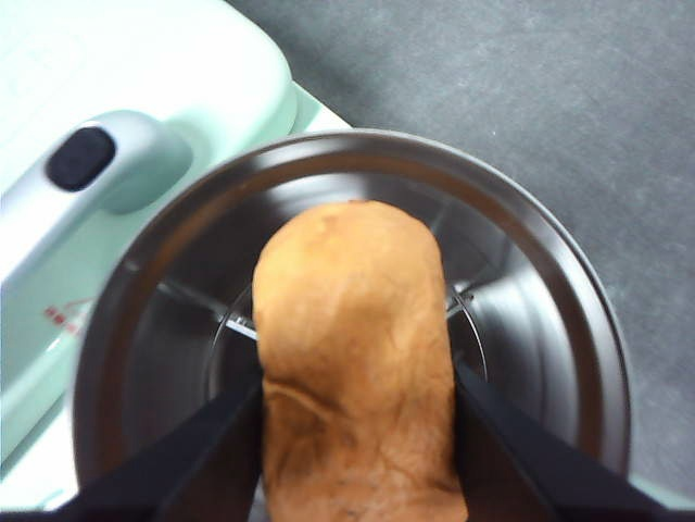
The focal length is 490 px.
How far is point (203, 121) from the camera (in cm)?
19.5
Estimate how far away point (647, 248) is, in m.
0.29
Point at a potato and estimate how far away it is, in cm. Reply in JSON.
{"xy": [353, 348], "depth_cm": 8.8}
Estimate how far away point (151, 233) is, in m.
0.14
